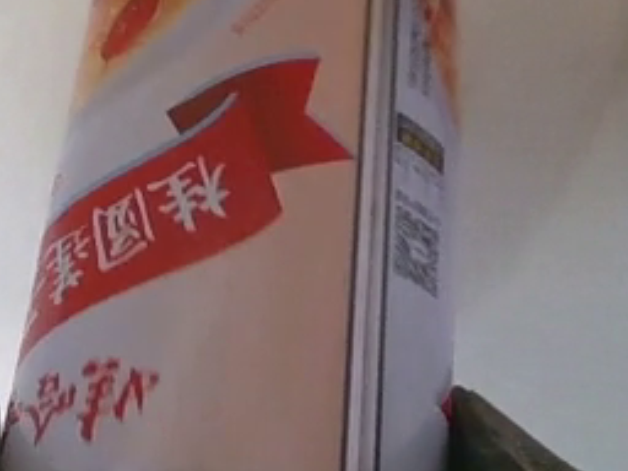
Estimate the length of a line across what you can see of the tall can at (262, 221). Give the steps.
Physical size: about 5.7 cm
Opposite edges: (55, 188), (448, 252)
Size in pixels = sqrt((448 - 55)^2 + (252 - 188)^2) = 398 px
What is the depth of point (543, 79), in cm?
20.8
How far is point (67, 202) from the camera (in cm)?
13.8
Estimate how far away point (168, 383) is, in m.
0.118
